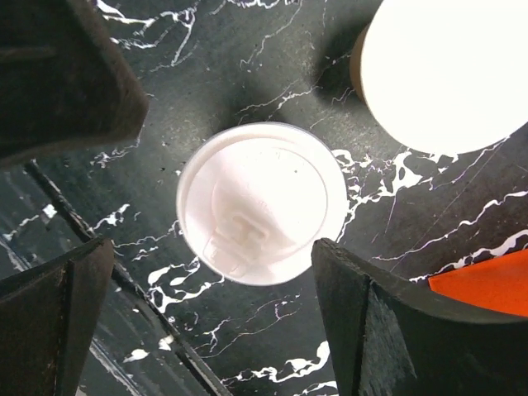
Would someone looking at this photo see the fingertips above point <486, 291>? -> yes
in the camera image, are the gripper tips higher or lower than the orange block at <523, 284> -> higher
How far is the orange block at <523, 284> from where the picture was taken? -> about 24.8 centimeters
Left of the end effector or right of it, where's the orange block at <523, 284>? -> right
